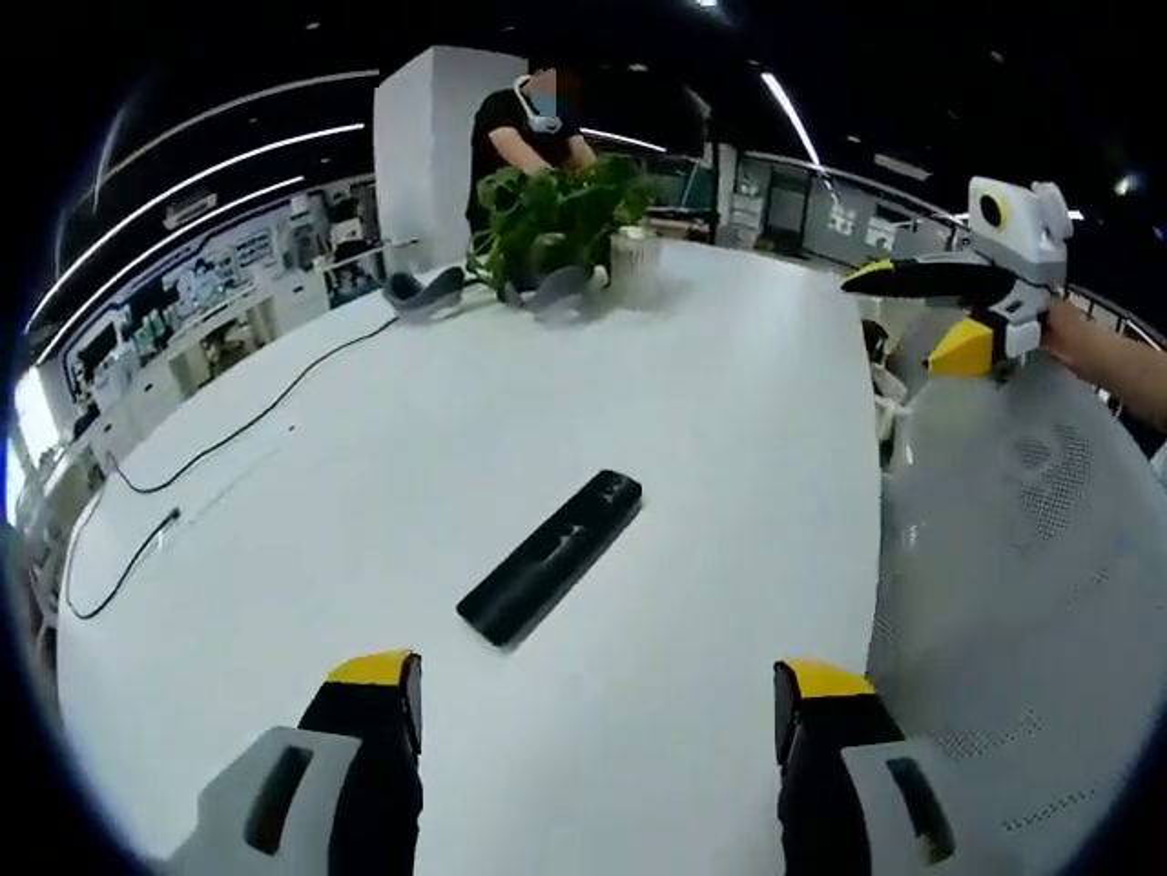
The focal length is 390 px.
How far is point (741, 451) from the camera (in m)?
0.328
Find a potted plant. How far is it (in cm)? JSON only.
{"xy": [549, 219], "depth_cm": 52.7}
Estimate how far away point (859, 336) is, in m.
0.614
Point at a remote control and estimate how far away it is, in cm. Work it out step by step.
Location: (553, 559)
Edge pixels: (533, 533), (579, 580)
Size in the image = sqrt((579 - 533)^2 + (580 - 533)^2) = 66 px
True size: about 4.2 cm
Depth = focal length * true size / size in the image = 390 * 4.2 / 66 = 24.8 cm
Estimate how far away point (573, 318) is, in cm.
56.8
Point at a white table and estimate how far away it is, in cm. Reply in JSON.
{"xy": [730, 420], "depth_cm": 36.3}
